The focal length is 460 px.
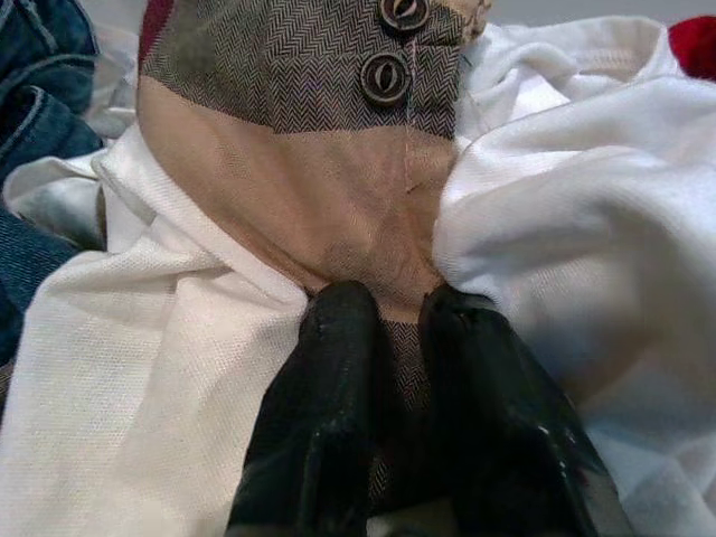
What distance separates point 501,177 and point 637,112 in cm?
2.8

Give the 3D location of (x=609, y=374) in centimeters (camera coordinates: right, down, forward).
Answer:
(4.2, 1.8, 7.8)

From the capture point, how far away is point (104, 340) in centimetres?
10.2

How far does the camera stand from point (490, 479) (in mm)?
63

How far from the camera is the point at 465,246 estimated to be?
8.5 centimetres

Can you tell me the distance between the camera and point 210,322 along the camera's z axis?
0.321ft

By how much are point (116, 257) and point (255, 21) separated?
0.062m

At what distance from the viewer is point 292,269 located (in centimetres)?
10.4

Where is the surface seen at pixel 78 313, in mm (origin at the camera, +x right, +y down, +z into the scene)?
(-64, 10, 103)

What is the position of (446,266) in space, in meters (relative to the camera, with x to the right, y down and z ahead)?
(0.017, 0.000, 0.089)

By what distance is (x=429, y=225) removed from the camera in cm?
9.8

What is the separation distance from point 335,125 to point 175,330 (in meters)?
0.056

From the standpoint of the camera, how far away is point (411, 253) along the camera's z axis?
98 mm

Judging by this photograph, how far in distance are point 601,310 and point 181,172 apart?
93 mm

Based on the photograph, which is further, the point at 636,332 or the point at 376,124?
the point at 376,124

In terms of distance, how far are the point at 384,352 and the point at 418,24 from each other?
71 millimetres

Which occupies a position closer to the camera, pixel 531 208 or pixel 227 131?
pixel 531 208

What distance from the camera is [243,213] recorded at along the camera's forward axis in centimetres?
10.3

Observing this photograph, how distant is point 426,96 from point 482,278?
42 mm

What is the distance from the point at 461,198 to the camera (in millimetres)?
93
